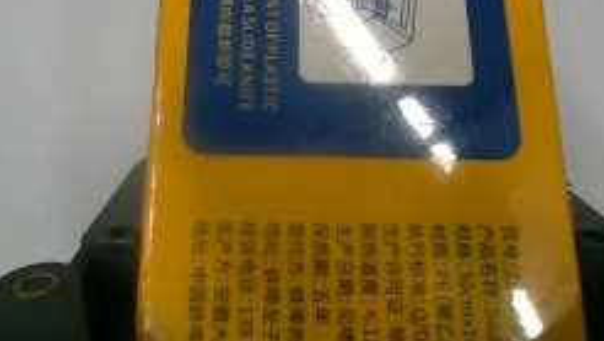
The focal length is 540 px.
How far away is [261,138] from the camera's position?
0.253ft

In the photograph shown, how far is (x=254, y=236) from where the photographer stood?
0.240ft

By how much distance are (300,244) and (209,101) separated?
24mm

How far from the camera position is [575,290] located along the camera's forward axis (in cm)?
7.4

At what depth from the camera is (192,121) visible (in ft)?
0.25

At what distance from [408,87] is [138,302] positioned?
4.9 centimetres

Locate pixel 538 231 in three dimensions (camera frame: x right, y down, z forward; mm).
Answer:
(33, 9, 77)

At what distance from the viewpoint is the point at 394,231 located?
7.5 centimetres

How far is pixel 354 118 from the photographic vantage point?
7.9 cm

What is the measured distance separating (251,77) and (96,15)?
10.5 centimetres

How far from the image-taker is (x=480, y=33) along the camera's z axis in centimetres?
8.3

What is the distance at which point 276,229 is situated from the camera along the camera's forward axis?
0.242ft

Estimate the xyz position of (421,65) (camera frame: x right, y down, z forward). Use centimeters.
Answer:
(1.8, -1.6, 8.1)

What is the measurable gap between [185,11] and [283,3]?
1.5 cm

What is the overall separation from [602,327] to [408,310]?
3.0 cm

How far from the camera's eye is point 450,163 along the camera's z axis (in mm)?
78

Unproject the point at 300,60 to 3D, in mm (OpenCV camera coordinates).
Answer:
(0, -17, 80)

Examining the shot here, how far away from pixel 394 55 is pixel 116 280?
2.07 inches
